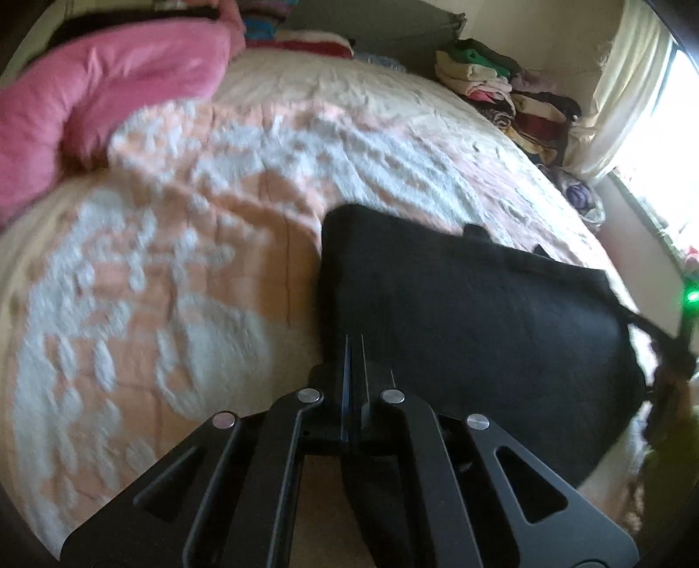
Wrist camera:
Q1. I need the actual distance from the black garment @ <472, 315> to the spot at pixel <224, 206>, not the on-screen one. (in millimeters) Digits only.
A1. 195

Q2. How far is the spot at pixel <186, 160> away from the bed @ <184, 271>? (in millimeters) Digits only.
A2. 161

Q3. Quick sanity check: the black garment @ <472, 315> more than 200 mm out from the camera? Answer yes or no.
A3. no

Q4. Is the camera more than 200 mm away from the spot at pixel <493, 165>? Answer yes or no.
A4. yes

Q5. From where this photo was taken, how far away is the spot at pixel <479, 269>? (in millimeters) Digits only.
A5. 186

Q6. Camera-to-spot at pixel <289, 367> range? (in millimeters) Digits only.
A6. 135

